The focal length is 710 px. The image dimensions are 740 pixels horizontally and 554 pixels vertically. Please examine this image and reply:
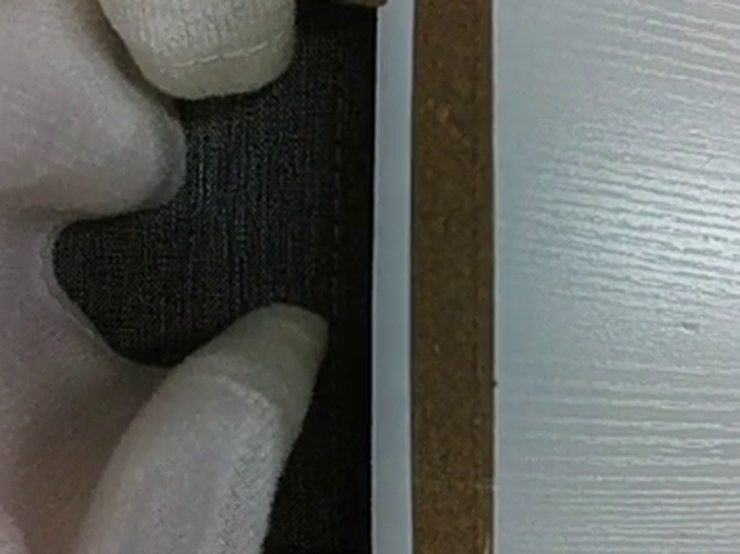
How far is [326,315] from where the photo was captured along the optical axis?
0.167 metres

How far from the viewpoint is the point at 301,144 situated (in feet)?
0.545

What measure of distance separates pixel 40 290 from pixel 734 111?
0.184 m

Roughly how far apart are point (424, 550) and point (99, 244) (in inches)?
4.82

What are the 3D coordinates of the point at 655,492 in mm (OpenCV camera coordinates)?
(74, 58, 171)

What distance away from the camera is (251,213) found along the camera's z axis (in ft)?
0.550

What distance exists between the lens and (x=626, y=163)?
17.2 cm

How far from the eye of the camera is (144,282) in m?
0.169

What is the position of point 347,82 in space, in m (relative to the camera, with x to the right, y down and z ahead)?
(-0.006, -0.046, 0.165)

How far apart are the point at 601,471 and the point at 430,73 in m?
0.131

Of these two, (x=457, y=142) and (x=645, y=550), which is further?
(x=645, y=550)

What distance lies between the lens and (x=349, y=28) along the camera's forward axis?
16.3 cm

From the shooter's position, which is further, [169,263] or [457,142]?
[169,263]

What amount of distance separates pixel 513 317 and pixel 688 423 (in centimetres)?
5.5

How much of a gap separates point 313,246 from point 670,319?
9.2 centimetres

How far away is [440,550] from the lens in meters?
0.078

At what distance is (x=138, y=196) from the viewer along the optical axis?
15.8cm

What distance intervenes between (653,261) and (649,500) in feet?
0.209

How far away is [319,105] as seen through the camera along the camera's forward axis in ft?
0.542

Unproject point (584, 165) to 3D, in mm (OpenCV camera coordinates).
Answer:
(54, -28, 173)

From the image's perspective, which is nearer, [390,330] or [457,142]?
[457,142]
